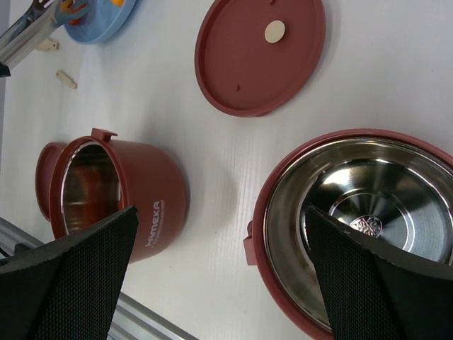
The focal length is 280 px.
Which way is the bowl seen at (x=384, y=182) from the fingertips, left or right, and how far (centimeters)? right: 13
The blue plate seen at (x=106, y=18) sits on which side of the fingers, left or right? left
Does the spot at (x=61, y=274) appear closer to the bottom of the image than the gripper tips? yes
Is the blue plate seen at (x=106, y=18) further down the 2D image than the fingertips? no
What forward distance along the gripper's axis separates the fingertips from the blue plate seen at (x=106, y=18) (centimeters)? 37
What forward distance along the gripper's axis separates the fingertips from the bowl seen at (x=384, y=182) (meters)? 0.05
